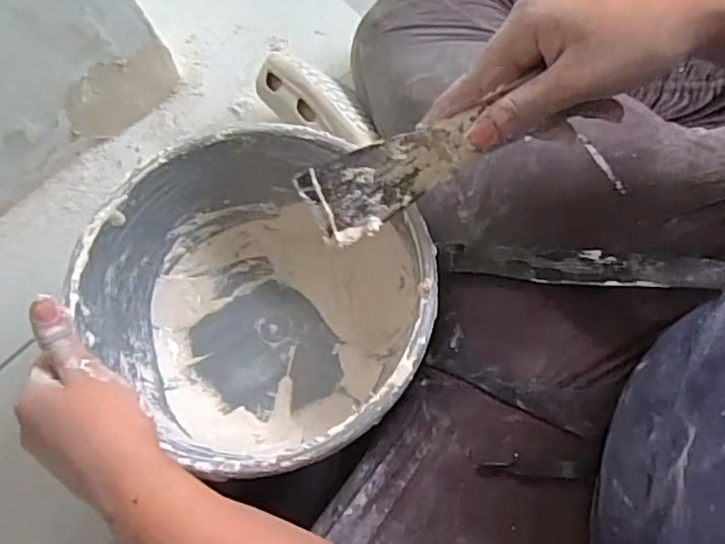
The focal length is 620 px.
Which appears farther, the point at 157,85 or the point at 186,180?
the point at 157,85

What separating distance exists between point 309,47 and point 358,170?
32.5 centimetres

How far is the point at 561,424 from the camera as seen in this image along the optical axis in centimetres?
37.3

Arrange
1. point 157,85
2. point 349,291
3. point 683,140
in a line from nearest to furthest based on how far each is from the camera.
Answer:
point 683,140 → point 349,291 → point 157,85

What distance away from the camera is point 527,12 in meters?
0.315

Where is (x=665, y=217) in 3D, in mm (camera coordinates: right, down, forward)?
(192, -34, 397)

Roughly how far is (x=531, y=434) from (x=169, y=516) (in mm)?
211

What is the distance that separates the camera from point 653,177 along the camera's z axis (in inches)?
16.06

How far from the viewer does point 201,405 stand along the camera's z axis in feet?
1.541

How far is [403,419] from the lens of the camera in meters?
0.399

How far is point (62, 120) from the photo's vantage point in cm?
57.7

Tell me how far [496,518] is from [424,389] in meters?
0.087

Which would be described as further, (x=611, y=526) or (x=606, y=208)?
(x=606, y=208)

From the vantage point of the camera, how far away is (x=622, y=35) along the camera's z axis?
0.305 meters

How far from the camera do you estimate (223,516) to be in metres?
0.314

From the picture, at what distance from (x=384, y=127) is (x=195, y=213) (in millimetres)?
167

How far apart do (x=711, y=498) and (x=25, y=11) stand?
0.536 metres

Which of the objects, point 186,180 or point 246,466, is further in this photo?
point 186,180

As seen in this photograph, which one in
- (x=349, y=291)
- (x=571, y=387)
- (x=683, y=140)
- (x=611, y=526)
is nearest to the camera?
(x=611, y=526)

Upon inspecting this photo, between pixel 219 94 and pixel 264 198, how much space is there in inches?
7.85

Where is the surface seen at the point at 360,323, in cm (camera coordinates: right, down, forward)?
(-0.2, 4.1, 48.9)

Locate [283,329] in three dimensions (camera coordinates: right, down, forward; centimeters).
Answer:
(-6.3, 4.6, 49.8)

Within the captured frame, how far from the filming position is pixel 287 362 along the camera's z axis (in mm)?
486
